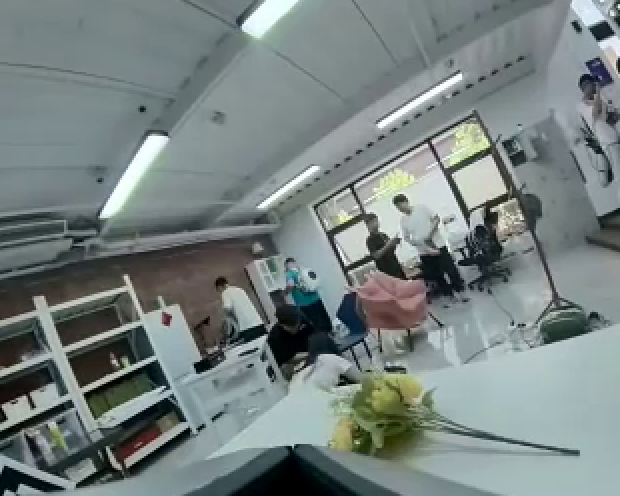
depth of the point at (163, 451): 2.53 metres
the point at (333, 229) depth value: 4.93 metres
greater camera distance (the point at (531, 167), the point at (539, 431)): the point at (531, 167)
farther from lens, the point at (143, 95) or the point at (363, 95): the point at (363, 95)
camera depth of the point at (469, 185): 4.34 metres
